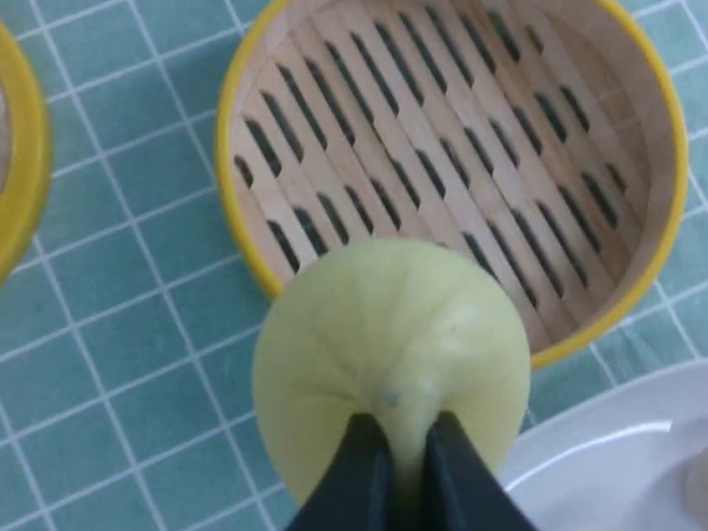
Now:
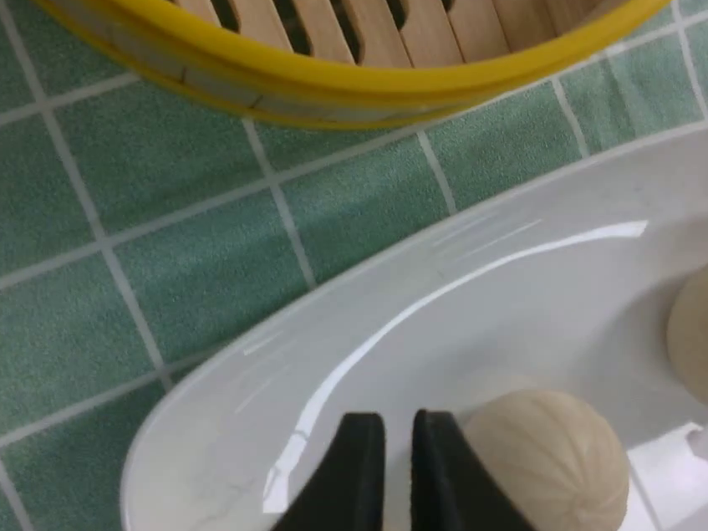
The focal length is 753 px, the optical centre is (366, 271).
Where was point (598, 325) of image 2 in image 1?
[638, 491]
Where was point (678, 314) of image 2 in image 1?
[686, 482]
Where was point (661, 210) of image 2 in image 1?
[673, 415]
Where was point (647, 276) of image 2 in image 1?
[666, 458]
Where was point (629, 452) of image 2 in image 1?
out of view
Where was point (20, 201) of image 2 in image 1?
hidden
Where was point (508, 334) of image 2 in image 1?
[579, 499]
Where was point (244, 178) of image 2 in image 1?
hidden
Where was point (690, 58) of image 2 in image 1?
[679, 319]
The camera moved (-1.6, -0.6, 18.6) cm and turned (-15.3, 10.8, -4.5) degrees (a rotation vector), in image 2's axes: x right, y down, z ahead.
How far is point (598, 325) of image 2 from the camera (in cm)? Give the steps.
Same point in image 1: (638, 491)
Lens distortion: small
Without the rotation = (638, 491) rotated by (15.3, -10.8, 4.5) degrees = (469, 292)
Disparity in x = 469 - 598 = -129 px
Pixels from centre = 469 - 366 = 103 px
Depth = (focal length * move right - pixels from centre * move ahead) / disparity = (753 * (-1.6) - 103 * 18.6) / (-129) = (-1204.8 - 1915.8) / (-129) = -3120.6 / (-129) = 24.2 cm
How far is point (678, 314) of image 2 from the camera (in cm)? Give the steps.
Same point in image 1: (686, 482)
Lens distortion: small
Without the rotation = (686, 482) rotated by (15.3, -10.8, 4.5) degrees = (512, 286)
Disparity in x = 512 - 678 = -166 px
Pixels from centre = 512 - 366 = 146 px
Depth = (focal length * move right - pixels from centre * move ahead) / disparity = (753 * (-1.6) - 146 * 18.6) / (-166) = (-1204.8 - 2715.6) / (-166) = -3920.4 / (-166) = 23.6 cm
